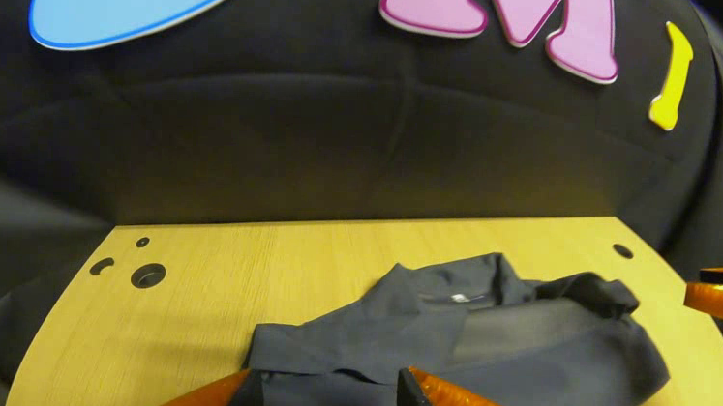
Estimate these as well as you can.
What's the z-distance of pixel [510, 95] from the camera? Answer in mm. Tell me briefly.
Pixel [510, 95] appears at a camera distance of 323 mm.

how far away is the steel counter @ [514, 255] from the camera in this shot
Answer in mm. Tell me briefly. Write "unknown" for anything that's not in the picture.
unknown

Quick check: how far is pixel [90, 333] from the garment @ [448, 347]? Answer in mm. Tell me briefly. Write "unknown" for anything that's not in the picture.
The 3D distance between pixel [90, 333] and the garment @ [448, 347] comes to 402 mm.

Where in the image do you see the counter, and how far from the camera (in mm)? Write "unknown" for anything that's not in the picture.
[177, 337], 254 mm

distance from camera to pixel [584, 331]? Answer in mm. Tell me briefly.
In this image, the depth of pixel [584, 331] is roughly 261 mm.

